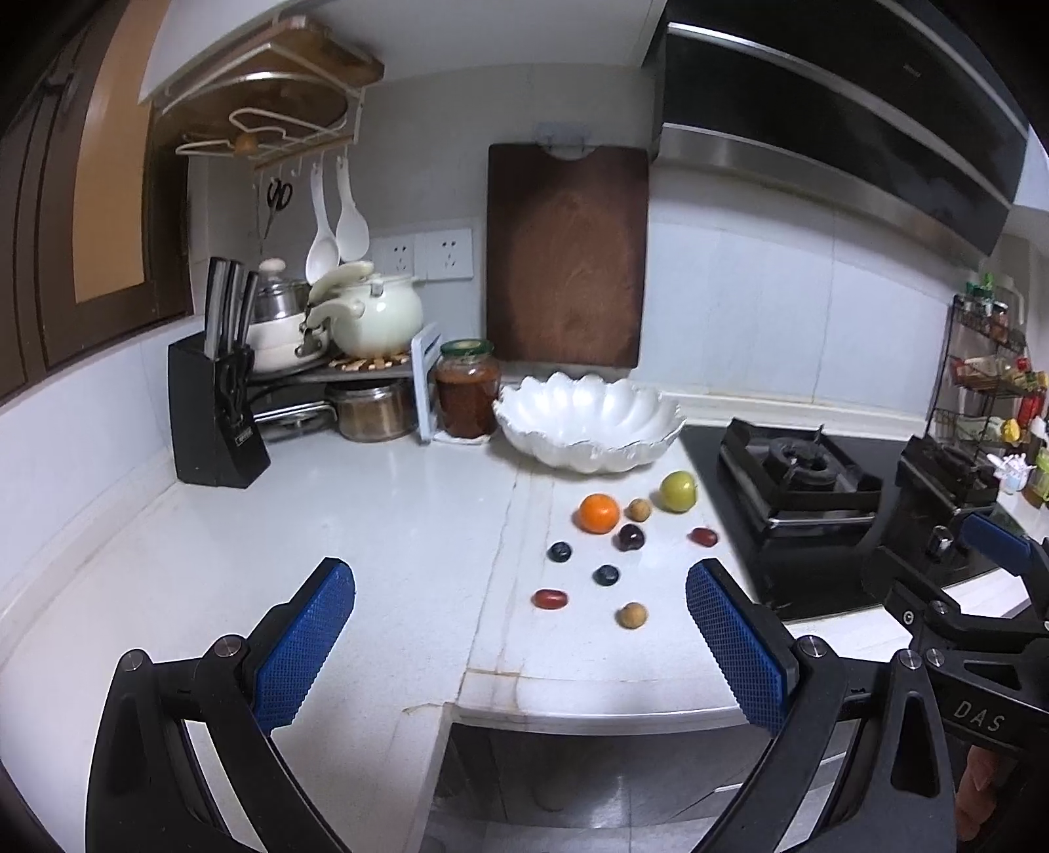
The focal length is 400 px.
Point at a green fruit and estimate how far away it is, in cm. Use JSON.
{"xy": [677, 491], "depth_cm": 44.3}
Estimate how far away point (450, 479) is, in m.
0.54
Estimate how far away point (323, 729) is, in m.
0.21
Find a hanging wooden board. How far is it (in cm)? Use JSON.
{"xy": [568, 256], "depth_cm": 61.4}
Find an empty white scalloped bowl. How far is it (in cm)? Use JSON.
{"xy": [589, 427], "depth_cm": 66.9}
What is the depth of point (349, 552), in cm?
40.0
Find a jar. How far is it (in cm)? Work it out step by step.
Pixel: (467, 389)
Opposite edges: (467, 340), (467, 439)
Size in the image = 439 − 340 = 99 px
Physical size ≈ 15.5 cm
Distance from the camera = focal length × physical size / size in the image = 400 × 15.5 / 99 = 62.6 cm
